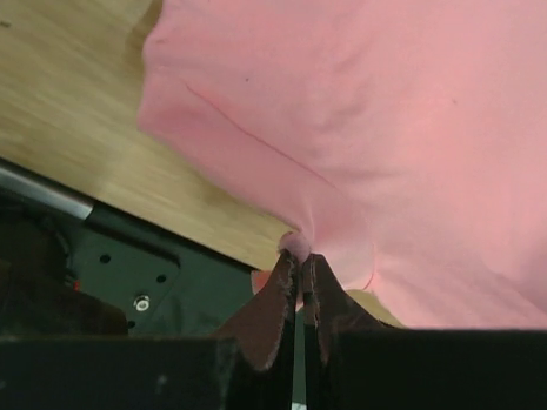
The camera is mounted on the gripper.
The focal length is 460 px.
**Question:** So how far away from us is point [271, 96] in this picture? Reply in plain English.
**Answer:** Approximately 29.3 centimeters.

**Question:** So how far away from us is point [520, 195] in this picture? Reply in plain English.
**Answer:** Approximately 39.1 centimeters.

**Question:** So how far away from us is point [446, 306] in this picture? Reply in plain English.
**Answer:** Approximately 38.5 centimeters.

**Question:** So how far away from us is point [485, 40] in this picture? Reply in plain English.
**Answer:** Approximately 31.6 centimeters.

